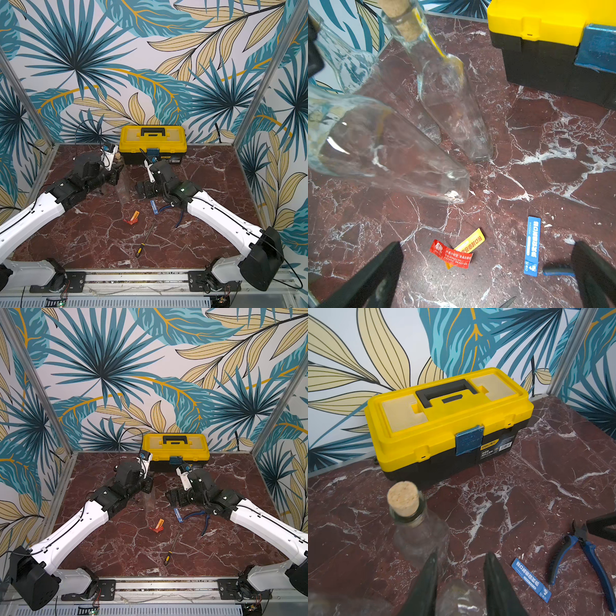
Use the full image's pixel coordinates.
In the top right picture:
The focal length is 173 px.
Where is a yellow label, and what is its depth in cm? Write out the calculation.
Position in the image: (473, 241)
Endpoints: (461, 251), (482, 233)
Size in the image = √((482 - 461)² + (251 - 233)²) = 28 px
True size ≈ 4.7 cm
Distance from the camera = focal length × true size / size in the image = 173 × 4.7 / 28 = 29.0 cm
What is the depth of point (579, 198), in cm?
29.3
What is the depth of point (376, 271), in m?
0.074
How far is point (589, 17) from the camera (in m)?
0.214
